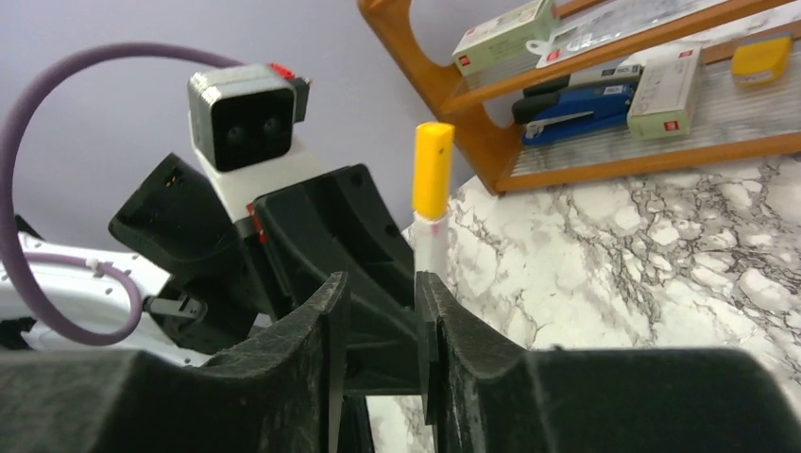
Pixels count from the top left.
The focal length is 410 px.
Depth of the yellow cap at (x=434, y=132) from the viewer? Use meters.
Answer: 0.130 meters
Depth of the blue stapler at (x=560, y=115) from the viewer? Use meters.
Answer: 0.530 meters
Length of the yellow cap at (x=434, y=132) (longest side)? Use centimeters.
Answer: 3.2 centimeters
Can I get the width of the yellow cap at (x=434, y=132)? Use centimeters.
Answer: 1.2 centimeters
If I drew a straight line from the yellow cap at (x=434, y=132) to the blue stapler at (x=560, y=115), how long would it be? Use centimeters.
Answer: 46.0 centimeters
